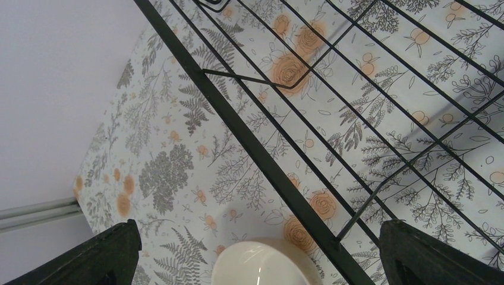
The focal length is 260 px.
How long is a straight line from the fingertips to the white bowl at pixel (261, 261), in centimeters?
20.9 cm.
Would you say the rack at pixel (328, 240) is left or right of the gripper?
Right.
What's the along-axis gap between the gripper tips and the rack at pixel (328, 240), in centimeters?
0.7 cm.
